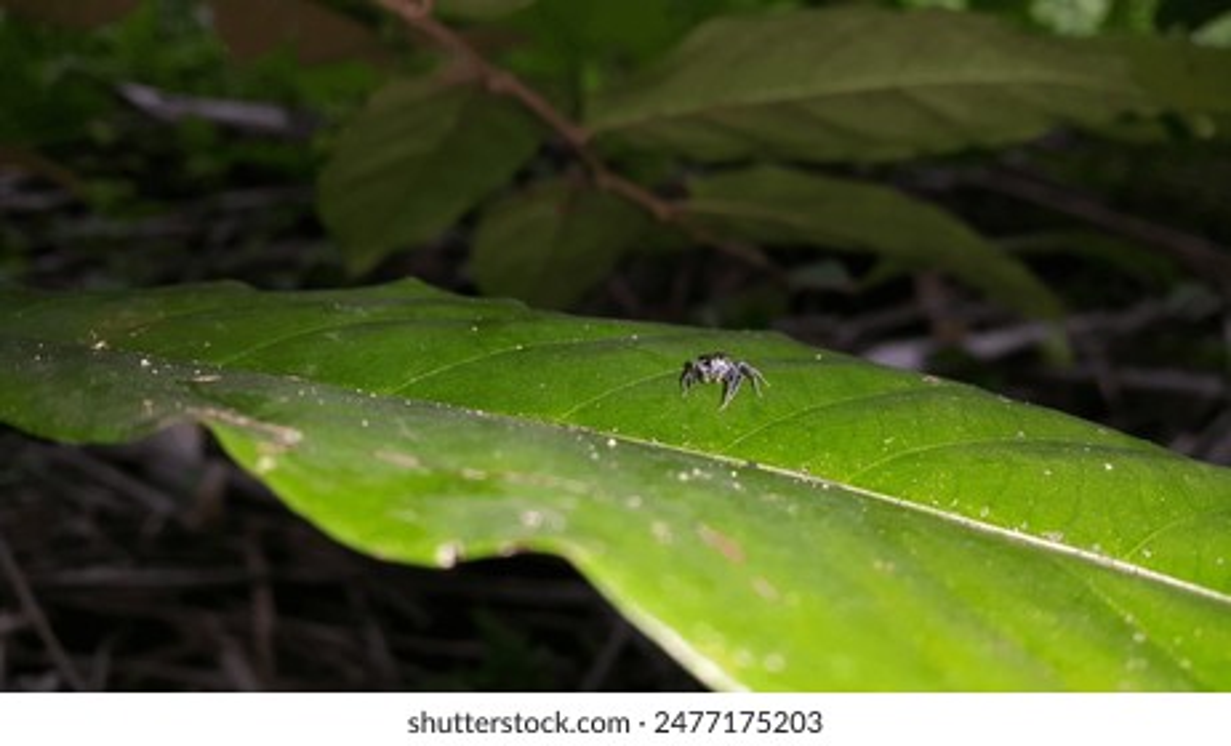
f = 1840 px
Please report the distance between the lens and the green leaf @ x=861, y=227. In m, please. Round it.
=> 0.25 metres
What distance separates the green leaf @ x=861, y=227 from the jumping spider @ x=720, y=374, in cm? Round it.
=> 9 centimetres
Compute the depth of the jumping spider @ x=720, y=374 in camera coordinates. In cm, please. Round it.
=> 17 centimetres
